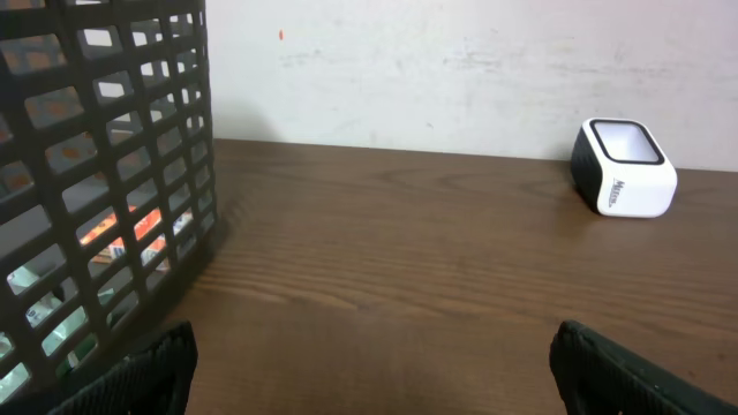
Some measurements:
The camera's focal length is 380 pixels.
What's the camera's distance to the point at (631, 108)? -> Around 21.5 in
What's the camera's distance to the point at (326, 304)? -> Around 12.8 in
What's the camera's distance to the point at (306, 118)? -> Around 23.2 in
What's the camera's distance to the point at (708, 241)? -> Around 16.6 in
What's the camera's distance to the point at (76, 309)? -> Around 8.4 in
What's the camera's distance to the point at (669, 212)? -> Around 18.5 in
